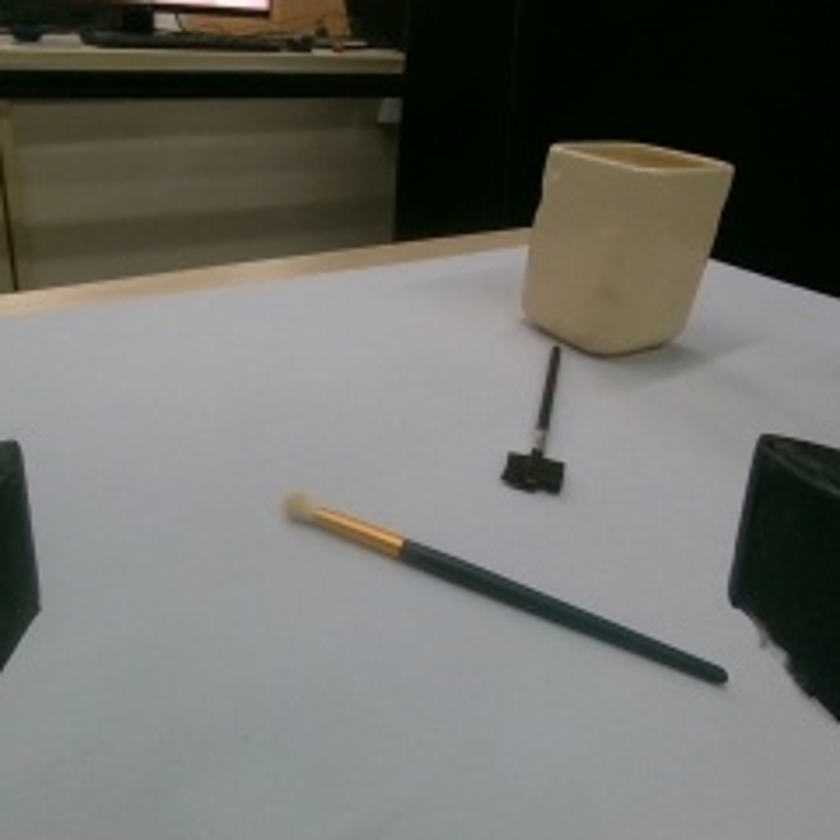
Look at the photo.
Stitching this image onto the left end of a panorama, would the pale beige cup at (635, 197) sit nearer the stitch line than the far edge? -> yes
If I exchange the positions of the pale beige cup at (635, 197) and the makeup brush at (383, 540), which way does the makeup brush at (383, 540) travel in this photo, left or right? -> right
